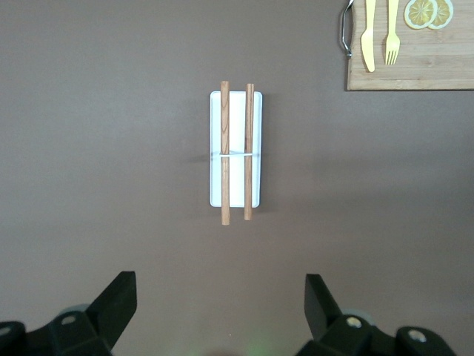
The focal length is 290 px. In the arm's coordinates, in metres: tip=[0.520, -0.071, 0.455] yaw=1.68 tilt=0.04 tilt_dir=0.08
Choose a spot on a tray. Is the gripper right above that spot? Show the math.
Tray: at (235, 148)
Going straight down, the gripper lands at: (234, 185)
Error right in the image ≈ 0.004 m
Error up in the image ≈ 0.073 m
Image right, in the arm's axes = (cos(yaw), sin(yaw)) = (cos(1.68), sin(1.68)) = (-0.109, 0.994)
Image up, in the arm's axes = (-sin(yaw), cos(yaw)) = (-0.994, -0.109)
Move = error right × image right + error up × image up = 0.004 × (-0.109, 0.994) + 0.073 × (-0.994, -0.109) = (-0.073, -0.004) m
New position = tip + move = (0.520, -0.071) + (-0.073, -0.004) = (0.447, -0.075) m
Distance to move = √((-0.073)² + (-0.004)²) = 0.073 m
Lined up (within 0.02 m)? 0.073 ≥ 0.02, so no
